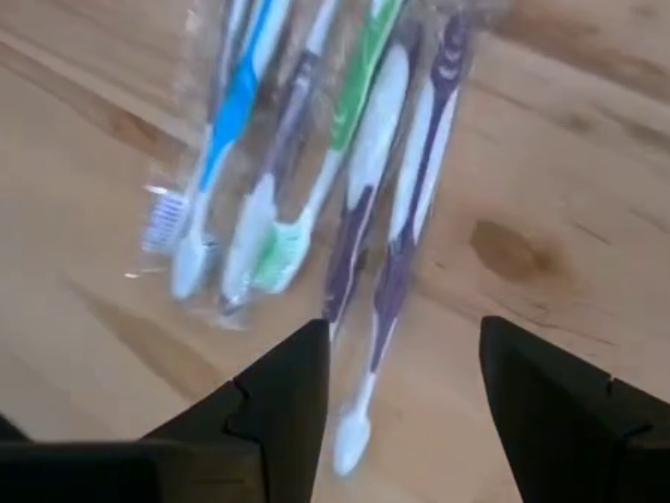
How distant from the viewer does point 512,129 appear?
0.163 metres

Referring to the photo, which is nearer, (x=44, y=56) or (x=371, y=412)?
(x=371, y=412)

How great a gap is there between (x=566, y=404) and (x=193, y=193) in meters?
0.183

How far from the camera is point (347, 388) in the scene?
0.700 ft

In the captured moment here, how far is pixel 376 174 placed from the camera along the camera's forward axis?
185 millimetres

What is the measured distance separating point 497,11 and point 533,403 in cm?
13.5

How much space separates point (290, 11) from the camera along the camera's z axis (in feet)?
0.624

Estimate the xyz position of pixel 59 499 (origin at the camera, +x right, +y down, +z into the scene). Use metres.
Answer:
(-0.020, 0.018, 0.037)

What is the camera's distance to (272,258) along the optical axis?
0.205m

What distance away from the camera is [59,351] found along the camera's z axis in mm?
300

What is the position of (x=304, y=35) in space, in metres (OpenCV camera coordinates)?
(-0.012, -0.084, 0.189)

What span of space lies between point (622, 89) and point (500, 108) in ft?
0.125

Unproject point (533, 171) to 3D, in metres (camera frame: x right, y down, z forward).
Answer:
(0.068, -0.028, 0.163)

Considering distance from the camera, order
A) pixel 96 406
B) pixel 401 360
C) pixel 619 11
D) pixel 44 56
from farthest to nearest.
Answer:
pixel 96 406 > pixel 44 56 > pixel 401 360 > pixel 619 11

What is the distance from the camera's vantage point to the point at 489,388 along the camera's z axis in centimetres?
9.7

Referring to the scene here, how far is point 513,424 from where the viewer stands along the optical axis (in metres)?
0.086

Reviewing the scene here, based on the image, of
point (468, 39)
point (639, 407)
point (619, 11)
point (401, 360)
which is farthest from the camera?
point (401, 360)

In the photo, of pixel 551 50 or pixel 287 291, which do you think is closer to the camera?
pixel 551 50

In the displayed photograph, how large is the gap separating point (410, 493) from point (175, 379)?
13.2cm

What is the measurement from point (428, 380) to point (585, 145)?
10.6 cm

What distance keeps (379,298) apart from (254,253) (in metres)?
0.056

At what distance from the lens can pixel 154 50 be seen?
225mm

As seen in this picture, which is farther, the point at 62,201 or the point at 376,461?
the point at 62,201
